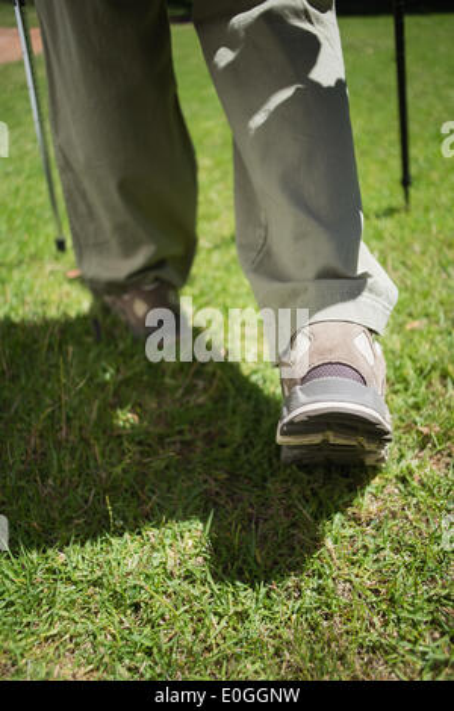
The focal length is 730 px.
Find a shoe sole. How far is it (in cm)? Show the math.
Pixel: (335, 424)
Opposite edges: (279, 424), (389, 425)
Span in pixels = √((389 - 279)² + (425 - 424)²) = 110 px
Actual span ≈ 8.2 cm
Distance from the camera = focal length × actual span / span in pixels = 730 × 8.2 / 110 = 54.4 cm
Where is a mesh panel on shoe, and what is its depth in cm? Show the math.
Pixel: (333, 372)
Opposite edges: (304, 375), (360, 374)
Span in pixels = √((360 - 304)² + (375 - 374)²) = 56 px
Actual span ≈ 4.4 cm
Distance from the camera = focal length × actual span / span in pixels = 730 × 4.4 / 56 = 57.4 cm
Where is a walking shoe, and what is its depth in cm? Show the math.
Pixel: (333, 397)
Opposite edges: (332, 321), (336, 462)
Span in pixels = √((336 - 332)² + (462 - 321)²) = 141 px
Actual span ≈ 10.8 cm
Distance from the camera = focal length × actual span / span in pixels = 730 × 10.8 / 141 = 55.9 cm
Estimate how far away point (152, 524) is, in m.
0.604
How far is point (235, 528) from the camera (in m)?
0.599
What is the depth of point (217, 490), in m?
0.633
